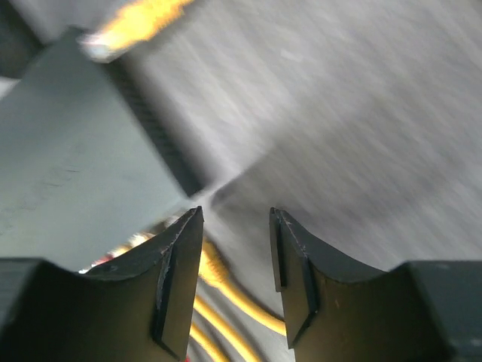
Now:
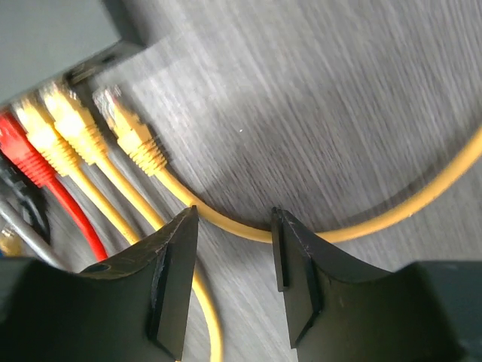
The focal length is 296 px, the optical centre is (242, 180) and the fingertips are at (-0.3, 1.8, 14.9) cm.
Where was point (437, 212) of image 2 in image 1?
out of view
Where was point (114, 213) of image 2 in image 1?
[197, 331]
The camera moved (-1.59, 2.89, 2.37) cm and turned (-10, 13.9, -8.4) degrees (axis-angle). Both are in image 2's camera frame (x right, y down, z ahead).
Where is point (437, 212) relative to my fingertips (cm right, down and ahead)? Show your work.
In image 1: out of view, so can't triangulate
Depth by eye ≈ 14.5 cm
Right of the camera ≈ 9.7 cm
Down from the camera ≈ 1.6 cm
From the fingertips = (right, down, depth) − fingertips = (9.7, 1.6, 14.5) − (-0.3, 1.8, 14.9) = (10.0, -0.2, -0.4) cm
Is that point where the fingertips would close? no
